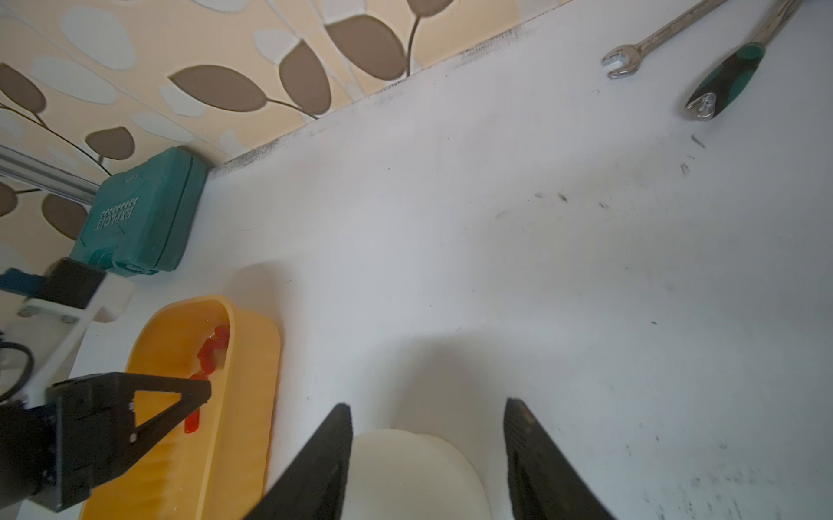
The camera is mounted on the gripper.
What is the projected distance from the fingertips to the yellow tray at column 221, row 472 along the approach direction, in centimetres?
7.0 cm

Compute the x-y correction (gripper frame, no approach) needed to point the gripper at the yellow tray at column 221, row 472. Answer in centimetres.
Left 16.2 cm; down 15.9 cm

